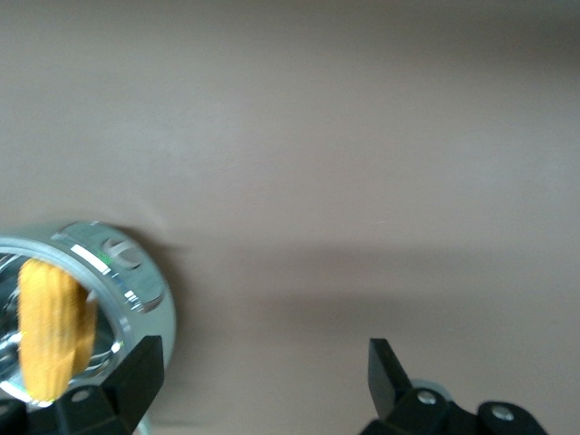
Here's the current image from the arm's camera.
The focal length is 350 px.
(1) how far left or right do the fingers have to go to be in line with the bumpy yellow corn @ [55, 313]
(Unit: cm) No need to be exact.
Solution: 23 centimeters to the left, approximately.
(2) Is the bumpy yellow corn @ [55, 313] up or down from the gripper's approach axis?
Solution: For pointing at the bumpy yellow corn @ [55, 313], the required vertical shift in the tool frame is down.
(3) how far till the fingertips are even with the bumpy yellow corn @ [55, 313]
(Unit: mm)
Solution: The bumpy yellow corn @ [55, 313] is 190 millimeters ahead.
